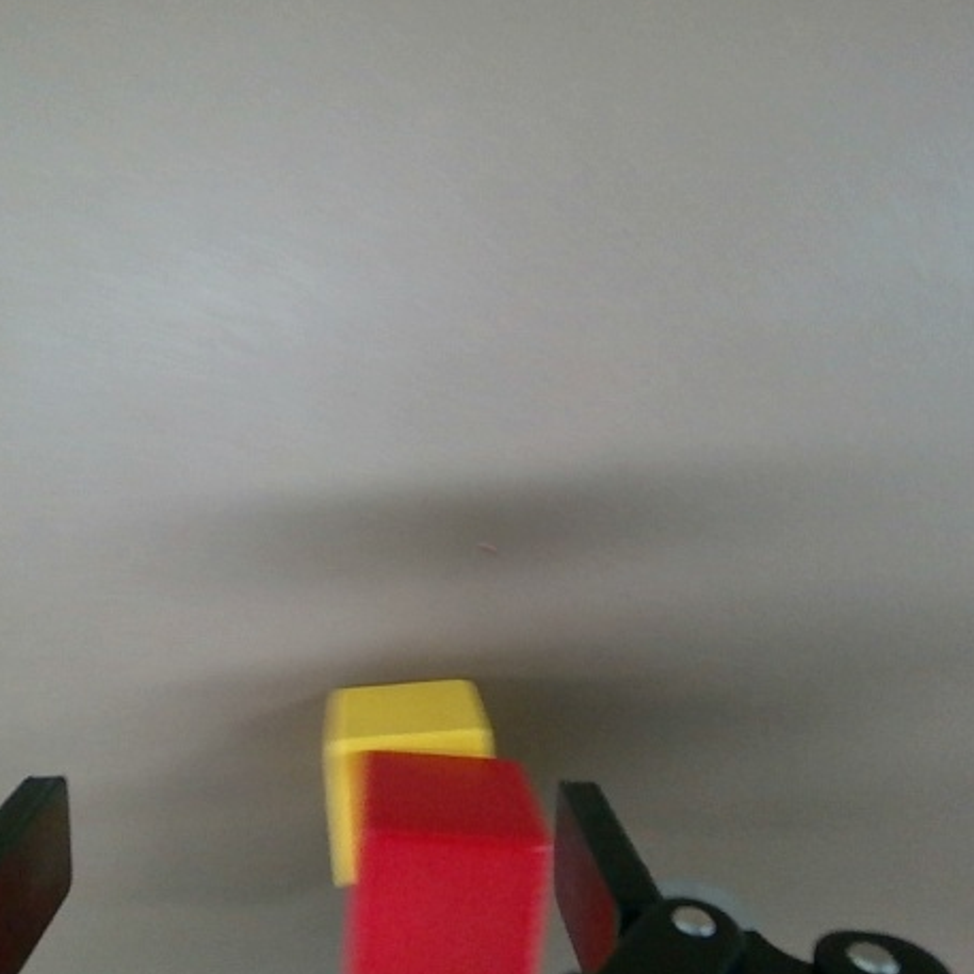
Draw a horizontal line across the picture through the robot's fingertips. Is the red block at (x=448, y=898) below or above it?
below
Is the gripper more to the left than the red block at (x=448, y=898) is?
yep
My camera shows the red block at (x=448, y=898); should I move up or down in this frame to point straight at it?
down
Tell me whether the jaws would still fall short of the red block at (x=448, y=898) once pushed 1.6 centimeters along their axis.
yep
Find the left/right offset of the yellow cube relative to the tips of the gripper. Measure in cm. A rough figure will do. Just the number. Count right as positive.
3
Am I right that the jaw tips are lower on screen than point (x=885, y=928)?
nope
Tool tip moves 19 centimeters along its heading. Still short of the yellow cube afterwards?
nope
